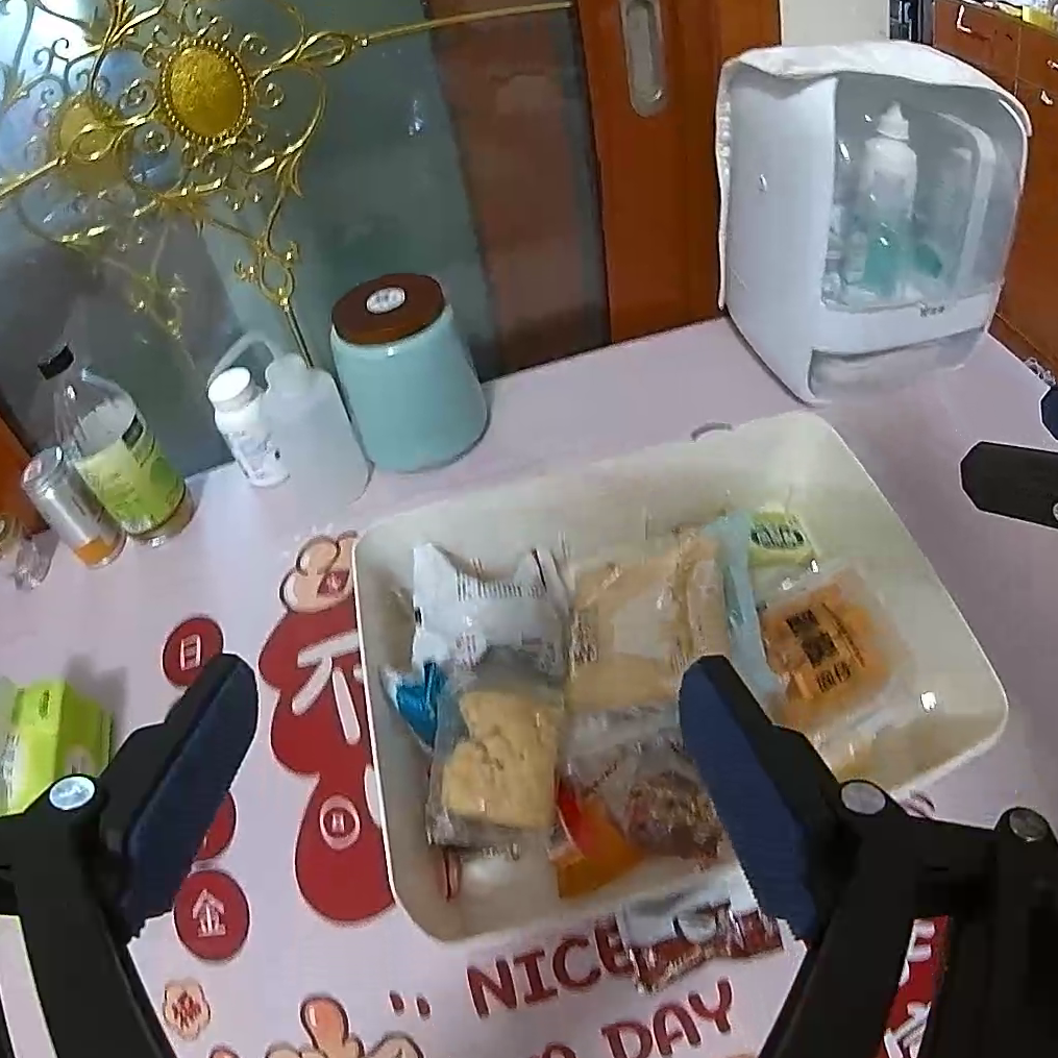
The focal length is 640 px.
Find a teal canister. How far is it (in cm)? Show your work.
Position in the image: (415, 398)
Endpoints: (371, 281), (440, 464)
Size in pixels = sqrt((440 - 371)**2 + (464 - 281)**2) = 196 px
True size ~ 15.7 cm
Distance = focal length * true size / size in pixels = 640 * 15.7 / 196 = 51.3 cm
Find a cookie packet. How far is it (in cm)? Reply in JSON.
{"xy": [502, 718], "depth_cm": 31.3}
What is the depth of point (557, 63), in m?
0.434
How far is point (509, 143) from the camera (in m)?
0.485
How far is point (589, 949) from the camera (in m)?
0.271
